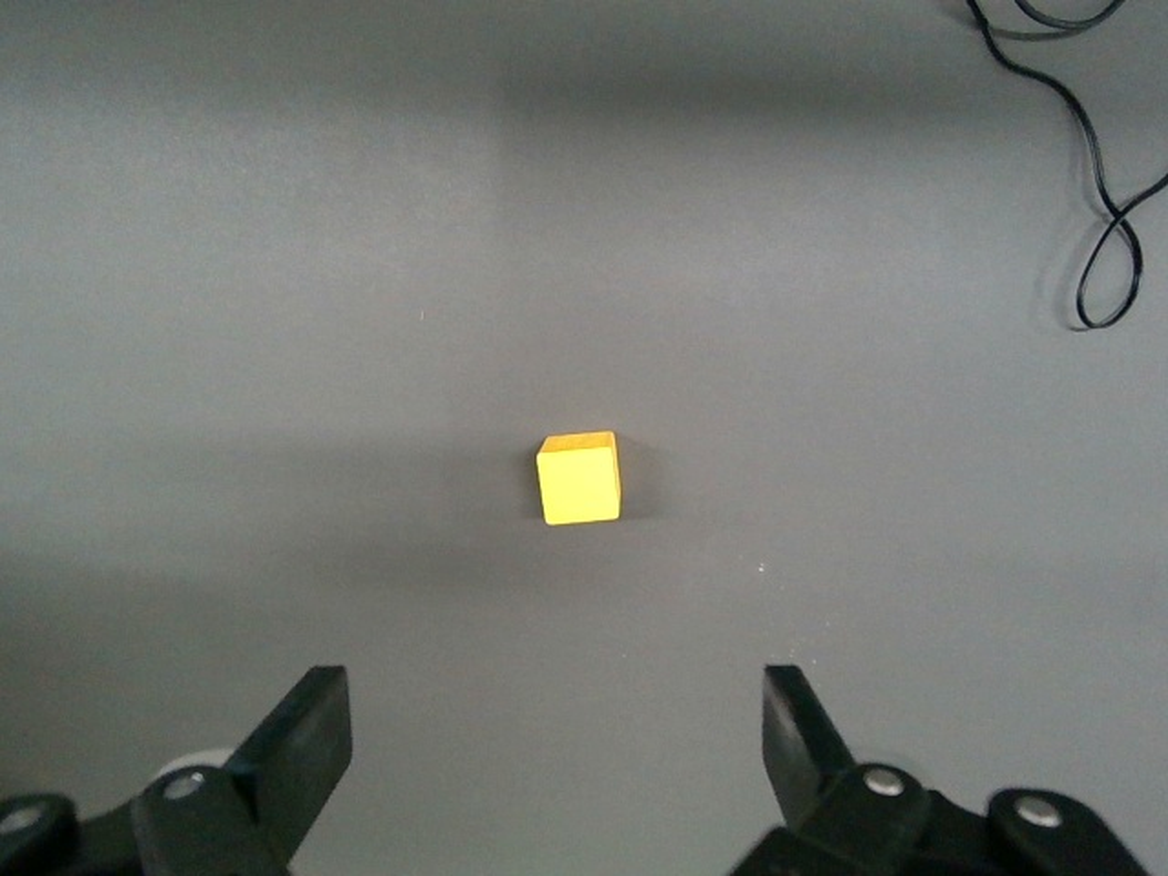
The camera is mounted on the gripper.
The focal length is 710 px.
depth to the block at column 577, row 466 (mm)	469
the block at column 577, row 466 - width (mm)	51
